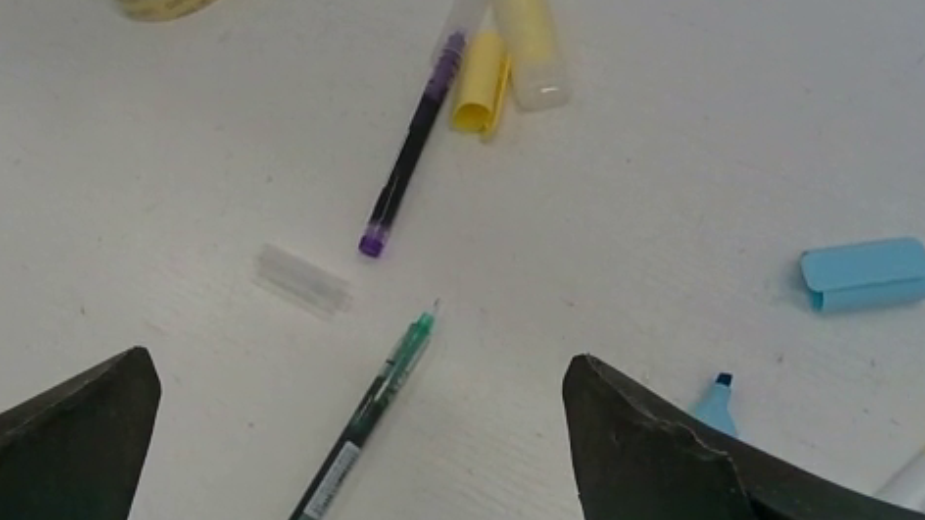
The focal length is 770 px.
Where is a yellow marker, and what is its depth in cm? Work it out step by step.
Location: (522, 22)
Opposite edges: (496, 25), (552, 11)
Size in pixels = √((552 - 496)² + (25 - 11)²) = 58 px
Real size ≈ 2.5 cm
Distance = focal length · real size / size in pixels = 770 · 2.5 / 58 = 33.2 cm
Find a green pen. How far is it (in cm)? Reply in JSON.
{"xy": [347, 450], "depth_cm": 28.2}
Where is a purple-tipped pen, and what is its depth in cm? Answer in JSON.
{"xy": [410, 157], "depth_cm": 32.7}
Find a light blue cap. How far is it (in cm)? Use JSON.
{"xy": [867, 273], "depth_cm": 26.7}
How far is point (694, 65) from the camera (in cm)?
32.9
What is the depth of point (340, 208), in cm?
33.2
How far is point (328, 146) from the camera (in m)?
0.345
